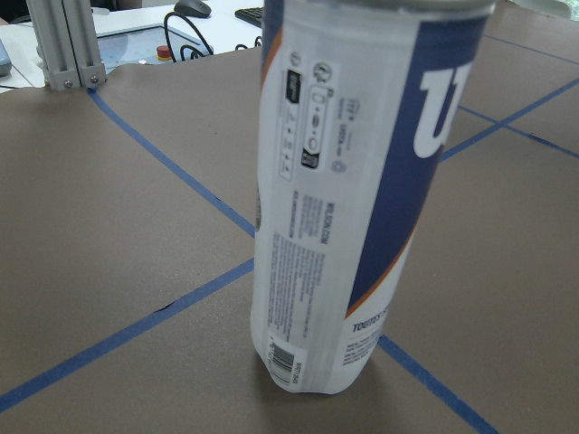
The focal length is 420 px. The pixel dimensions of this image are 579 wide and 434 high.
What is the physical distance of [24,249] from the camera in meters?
0.32

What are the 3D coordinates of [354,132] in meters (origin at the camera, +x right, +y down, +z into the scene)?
(0.020, -0.027, 0.130)

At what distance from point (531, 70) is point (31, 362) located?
2.739 feet

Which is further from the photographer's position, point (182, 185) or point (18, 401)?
point (182, 185)

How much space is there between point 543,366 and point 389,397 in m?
0.11

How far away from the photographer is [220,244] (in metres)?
0.34

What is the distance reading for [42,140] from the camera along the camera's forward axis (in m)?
0.43

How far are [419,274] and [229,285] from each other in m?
0.15

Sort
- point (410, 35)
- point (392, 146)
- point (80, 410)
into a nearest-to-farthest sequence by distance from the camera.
point (410, 35)
point (392, 146)
point (80, 410)

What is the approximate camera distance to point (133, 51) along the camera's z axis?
86.6 centimetres

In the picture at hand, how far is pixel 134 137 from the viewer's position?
454 mm

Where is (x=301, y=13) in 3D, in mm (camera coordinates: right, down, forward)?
(3, -57, 116)

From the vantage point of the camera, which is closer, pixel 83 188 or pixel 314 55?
pixel 314 55

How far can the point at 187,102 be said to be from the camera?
530 millimetres

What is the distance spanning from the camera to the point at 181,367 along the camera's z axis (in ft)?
0.83

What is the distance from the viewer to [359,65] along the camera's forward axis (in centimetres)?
11.7

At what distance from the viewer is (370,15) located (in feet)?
0.36

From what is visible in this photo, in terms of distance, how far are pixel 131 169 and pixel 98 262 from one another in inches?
4.94

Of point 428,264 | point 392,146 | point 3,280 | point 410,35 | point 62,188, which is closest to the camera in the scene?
point 410,35

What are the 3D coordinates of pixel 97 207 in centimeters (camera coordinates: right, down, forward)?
(-16.5, -1.0, 36.0)

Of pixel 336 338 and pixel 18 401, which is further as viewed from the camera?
pixel 18 401

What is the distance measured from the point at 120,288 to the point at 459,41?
0.26 metres

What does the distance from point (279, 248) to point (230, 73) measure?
0.50 metres
